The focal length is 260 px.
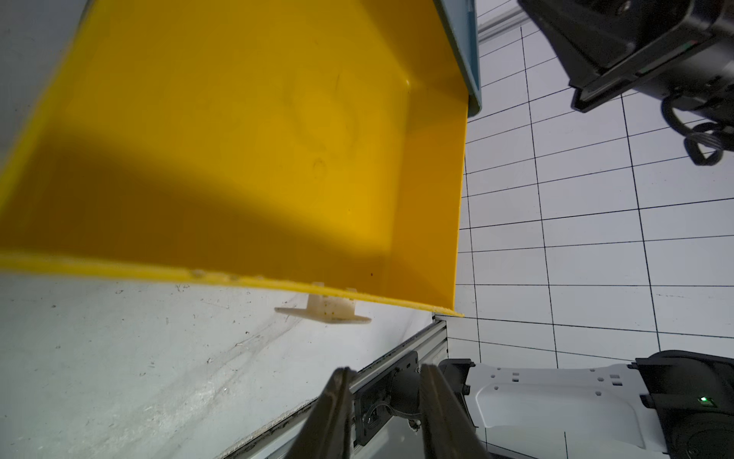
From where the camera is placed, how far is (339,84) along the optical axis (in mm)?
160

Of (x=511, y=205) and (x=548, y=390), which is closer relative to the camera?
(x=548, y=390)

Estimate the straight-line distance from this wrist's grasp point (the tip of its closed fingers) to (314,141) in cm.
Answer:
11.4

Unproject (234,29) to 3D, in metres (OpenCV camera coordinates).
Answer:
(-0.063, -0.083, 0.113)

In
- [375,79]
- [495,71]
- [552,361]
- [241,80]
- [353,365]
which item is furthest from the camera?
[495,71]

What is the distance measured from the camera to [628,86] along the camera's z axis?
0.147 m

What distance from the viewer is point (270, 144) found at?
12.4cm

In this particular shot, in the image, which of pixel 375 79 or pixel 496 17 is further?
pixel 496 17

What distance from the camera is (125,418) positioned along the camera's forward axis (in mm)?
181

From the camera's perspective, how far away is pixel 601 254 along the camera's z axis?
0.544m

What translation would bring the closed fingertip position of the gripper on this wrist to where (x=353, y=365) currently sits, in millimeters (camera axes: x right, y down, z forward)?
(-36, 144, 300)

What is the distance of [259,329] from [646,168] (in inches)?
28.90

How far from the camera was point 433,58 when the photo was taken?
0.609 ft

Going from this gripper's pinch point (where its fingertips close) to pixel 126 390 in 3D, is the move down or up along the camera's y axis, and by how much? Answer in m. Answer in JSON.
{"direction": "down", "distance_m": 0.056}

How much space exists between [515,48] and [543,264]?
20.27 inches

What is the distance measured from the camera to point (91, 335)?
0.560ft

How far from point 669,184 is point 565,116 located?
22.7cm

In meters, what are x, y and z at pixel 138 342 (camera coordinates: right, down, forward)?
(-0.177, 0.078, 0.190)

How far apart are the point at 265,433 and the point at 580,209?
2.246ft

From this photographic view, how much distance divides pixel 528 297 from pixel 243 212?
0.676m

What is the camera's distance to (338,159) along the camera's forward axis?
0.158 m

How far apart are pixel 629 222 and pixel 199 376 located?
2.440 feet

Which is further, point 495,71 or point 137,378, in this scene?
point 495,71

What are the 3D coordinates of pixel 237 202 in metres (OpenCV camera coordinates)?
(-0.057, -0.011, 0.106)

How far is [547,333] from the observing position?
0.590 meters

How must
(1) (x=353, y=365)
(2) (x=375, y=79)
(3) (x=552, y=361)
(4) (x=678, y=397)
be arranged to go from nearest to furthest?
1. (2) (x=375, y=79)
2. (4) (x=678, y=397)
3. (1) (x=353, y=365)
4. (3) (x=552, y=361)

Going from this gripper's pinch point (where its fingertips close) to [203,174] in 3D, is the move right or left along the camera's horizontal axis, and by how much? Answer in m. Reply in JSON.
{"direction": "left", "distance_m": 0.065}
